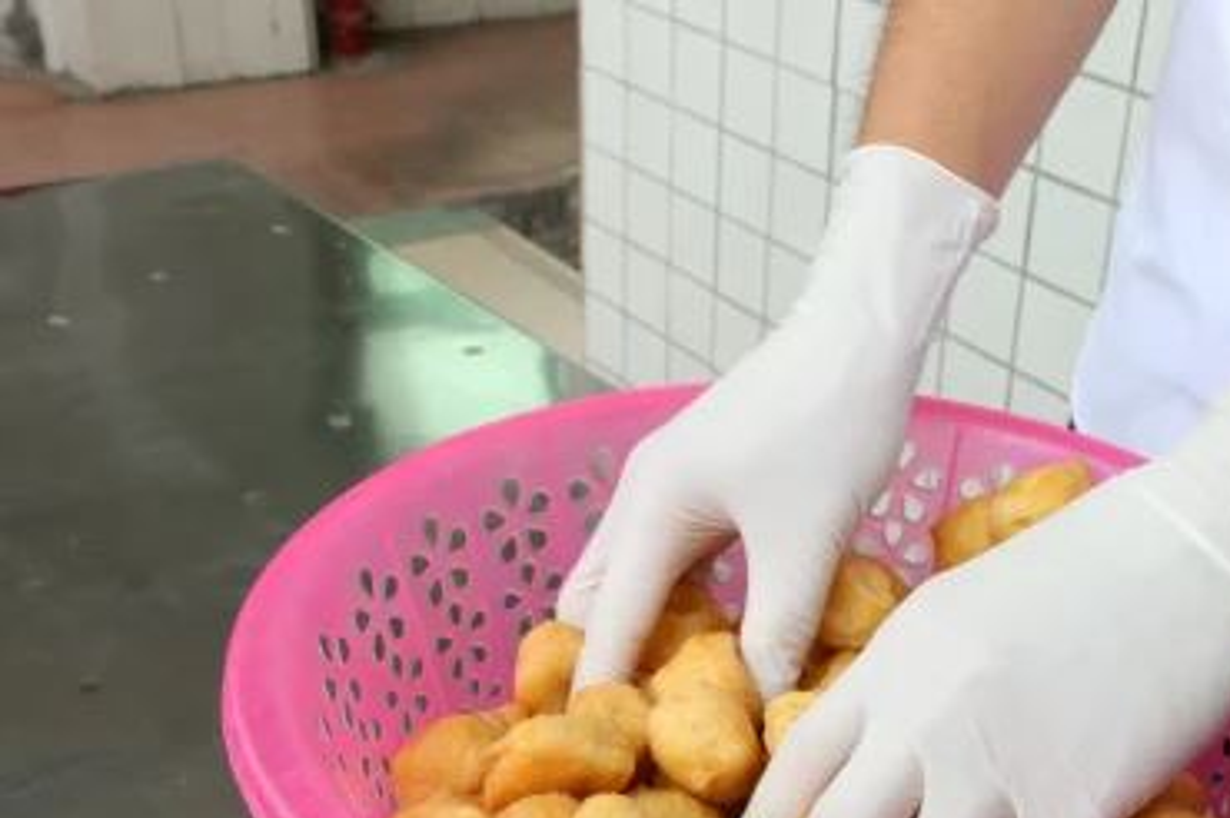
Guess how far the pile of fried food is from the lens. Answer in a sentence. The distance from the camera to the pile of fried food is 0.998 meters.
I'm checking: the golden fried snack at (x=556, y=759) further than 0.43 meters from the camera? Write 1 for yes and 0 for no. 1
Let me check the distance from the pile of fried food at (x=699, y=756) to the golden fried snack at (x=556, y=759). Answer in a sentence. Going straight from the pile of fried food at (x=699, y=756) to the golden fried snack at (x=556, y=759) covers 0.051 meters.
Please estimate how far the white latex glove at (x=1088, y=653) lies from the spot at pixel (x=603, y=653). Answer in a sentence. The spot at pixel (x=603, y=653) lies at a distance from the white latex glove at (x=1088, y=653) of about 0.208 meters.
